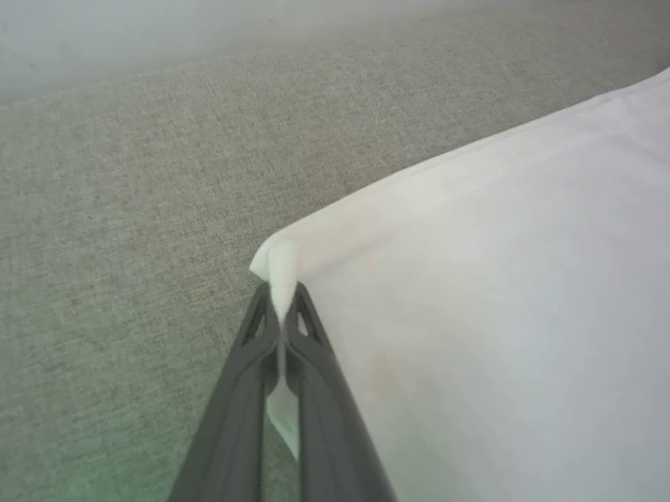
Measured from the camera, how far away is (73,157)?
0.121 m

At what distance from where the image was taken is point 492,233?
141 mm

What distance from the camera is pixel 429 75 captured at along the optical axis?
177 millimetres

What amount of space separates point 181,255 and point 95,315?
0.032m

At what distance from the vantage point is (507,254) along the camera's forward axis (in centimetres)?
13.8

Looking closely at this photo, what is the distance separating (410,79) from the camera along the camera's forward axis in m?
0.173

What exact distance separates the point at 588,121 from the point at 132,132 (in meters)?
0.215

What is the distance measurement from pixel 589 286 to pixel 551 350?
0.033 m

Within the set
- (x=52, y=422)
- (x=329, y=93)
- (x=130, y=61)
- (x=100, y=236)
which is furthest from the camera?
(x=130, y=61)

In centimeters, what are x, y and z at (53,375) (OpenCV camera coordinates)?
(-8.2, 3.7, 9.1)

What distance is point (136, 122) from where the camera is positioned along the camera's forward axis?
13.3 centimetres

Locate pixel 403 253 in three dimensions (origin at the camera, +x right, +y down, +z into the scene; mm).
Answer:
(25, 1, 131)

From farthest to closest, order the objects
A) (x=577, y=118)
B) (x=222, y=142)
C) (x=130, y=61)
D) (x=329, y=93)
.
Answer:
(x=130, y=61)
(x=577, y=118)
(x=329, y=93)
(x=222, y=142)

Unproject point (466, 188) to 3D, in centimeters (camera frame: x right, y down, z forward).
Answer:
(5.4, -2.6, 14.9)

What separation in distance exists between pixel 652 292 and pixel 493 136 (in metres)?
0.087

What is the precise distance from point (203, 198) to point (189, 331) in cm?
4.9

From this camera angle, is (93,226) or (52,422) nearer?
(52,422)

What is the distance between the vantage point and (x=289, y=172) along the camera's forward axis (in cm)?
13.6

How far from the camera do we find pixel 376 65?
173mm

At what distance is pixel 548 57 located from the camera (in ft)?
0.668

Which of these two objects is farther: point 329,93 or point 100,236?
point 329,93

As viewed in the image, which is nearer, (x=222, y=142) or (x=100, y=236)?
(x=100, y=236)

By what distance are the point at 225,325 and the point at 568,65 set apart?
0.760 feet
